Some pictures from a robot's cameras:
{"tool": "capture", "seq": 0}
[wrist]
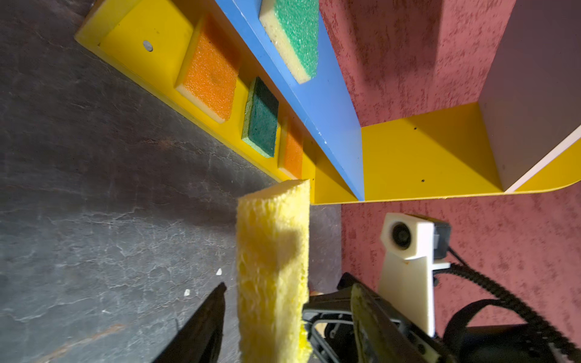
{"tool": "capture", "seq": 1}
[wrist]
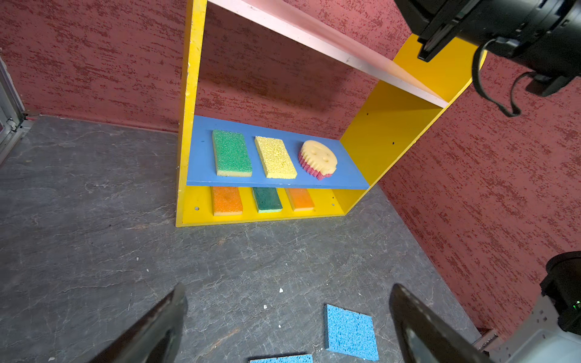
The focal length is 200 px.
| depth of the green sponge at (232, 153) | 427mm |
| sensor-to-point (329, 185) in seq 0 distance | 558mm |
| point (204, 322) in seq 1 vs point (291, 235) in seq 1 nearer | Point (204, 322) in seq 1 |
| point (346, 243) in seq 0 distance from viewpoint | 841mm |
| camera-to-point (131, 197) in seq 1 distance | 452mm |
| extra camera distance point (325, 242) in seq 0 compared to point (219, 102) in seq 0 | 385mm |
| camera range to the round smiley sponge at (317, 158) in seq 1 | 514mm |
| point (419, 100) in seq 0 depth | 637mm |
